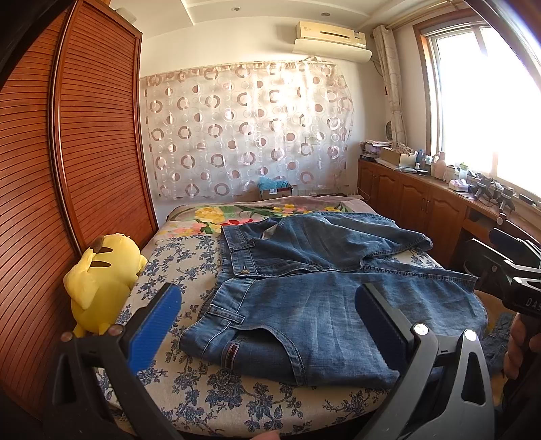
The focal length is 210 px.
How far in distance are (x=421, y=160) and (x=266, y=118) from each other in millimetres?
1594

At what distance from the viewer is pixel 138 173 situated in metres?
1.093

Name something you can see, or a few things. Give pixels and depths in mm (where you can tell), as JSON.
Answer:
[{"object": "floral bedsheet", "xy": [190, 281], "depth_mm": 387}, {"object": "wooden wardrobe", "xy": [67, 170]}, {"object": "yellow plush toy", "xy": [104, 273], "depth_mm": 515}]

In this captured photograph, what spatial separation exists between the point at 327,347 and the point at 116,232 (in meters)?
1.043

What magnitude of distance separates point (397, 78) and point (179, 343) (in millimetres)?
2587

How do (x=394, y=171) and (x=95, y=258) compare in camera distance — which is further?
(x=394, y=171)

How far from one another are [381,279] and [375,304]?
305 mm

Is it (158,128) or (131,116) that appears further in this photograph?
(158,128)

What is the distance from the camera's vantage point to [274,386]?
197 mm

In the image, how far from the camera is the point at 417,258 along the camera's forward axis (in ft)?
1.308

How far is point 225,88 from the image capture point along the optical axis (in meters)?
1.746

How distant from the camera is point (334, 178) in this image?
2245 millimetres

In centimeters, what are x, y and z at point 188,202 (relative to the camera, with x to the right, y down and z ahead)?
(-89.7, -25.3, 219.7)

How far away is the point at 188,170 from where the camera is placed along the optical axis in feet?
6.732

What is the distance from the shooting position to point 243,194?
2234mm

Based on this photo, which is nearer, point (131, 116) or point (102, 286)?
point (102, 286)

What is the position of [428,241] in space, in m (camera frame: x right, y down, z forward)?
(0.403, 0.042, 0.409)

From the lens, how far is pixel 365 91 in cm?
186.3
